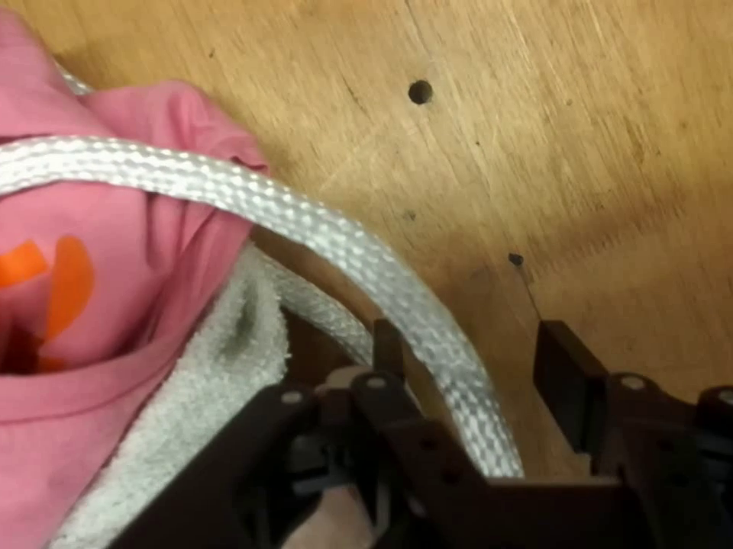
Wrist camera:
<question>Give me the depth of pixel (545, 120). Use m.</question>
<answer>Somewhere near 0.220 m.</answer>
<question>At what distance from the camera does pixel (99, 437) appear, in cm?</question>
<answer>I'd say 13.7 cm.</answer>
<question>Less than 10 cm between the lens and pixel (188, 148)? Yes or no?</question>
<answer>no</answer>
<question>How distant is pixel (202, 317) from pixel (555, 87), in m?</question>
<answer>My estimate is 0.160 m.</answer>
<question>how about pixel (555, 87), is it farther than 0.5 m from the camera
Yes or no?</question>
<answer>no</answer>
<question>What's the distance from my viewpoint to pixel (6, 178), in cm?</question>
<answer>Looks like 15.9 cm.</answer>
